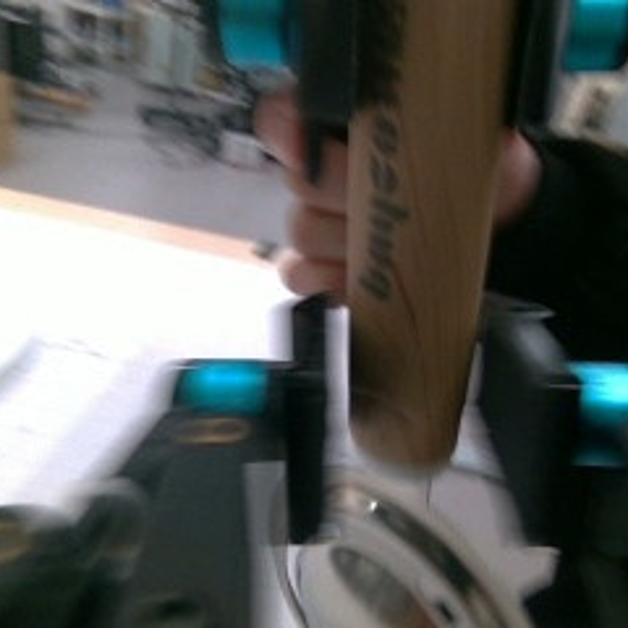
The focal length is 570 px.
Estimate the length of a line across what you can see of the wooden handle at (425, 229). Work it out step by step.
Real span ~ 2.1 cm
Endpoints: (352, 221), (487, 236)
Span in the image = sqrt((487 - 352)**2 + (236 - 221)**2) = 136 px
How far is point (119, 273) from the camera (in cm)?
47.5
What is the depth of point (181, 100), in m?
3.85
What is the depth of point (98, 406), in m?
0.33
